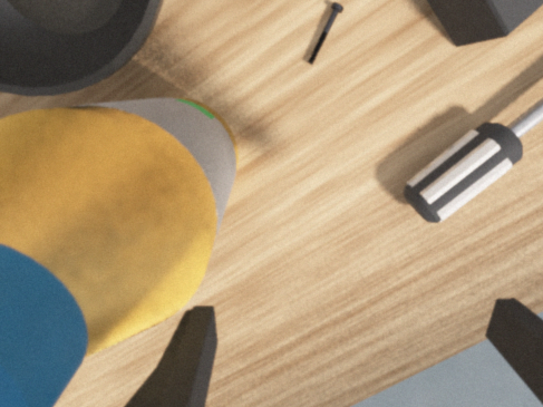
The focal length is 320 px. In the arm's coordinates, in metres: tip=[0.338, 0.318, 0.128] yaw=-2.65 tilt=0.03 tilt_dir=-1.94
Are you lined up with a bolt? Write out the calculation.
Bolt: at (326, 30)
Where the gripper would land: (312, 212)
Error right in the image ~ 0.002 m
Error up in the image ~ 0.089 m
Image right, in the arm's axes = (cos(yaw), sin(yaw)) = (cos(-2.65), sin(-2.65)) = (-0.882, -0.472)
Image up, in the arm's axes = (-sin(yaw), cos(yaw)) = (0.472, -0.882)
Move = error right * image right + error up * image up = 0.002 * (-0.882, -0.472) + 0.089 * (0.472, -0.882) = (0.040, -0.079) m
Goal = tip + move = (0.338, 0.318) + (0.040, -0.079) = (0.378, 0.239) m
Length of the move = sqrt(0.040**2 + (-0.079)**2) = 0.089 m
Lined up (within 0.02 m)? 0.089 >= 0.02, so no
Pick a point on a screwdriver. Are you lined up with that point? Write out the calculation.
Screwdriver: at (476, 161)
Where the gripper would land: (312, 212)
Error right in the image ~ 0.071 m
Error up in the image ~ 0.033 m
Image right, in the arm's axes = (cos(yaw), sin(yaw)) = (cos(-2.65), sin(-2.65)) = (-0.882, -0.472)
Image up, in the arm's axes = (-sin(yaw), cos(yaw)) = (0.472, -0.882)
Move = error right * image right + error up * image up = 0.071 * (-0.882, -0.472) + 0.033 * (0.472, -0.882) = (-0.047, -0.063) m
Goal = tip + move = (0.338, 0.318) + (-0.047, -0.063) = (0.291, 0.255) m
Length of the move = sqrt((-0.047)**2 + (-0.063)**2) = 0.079 m
Lined up (within 0.02 m)? 0.079 >= 0.02, so no
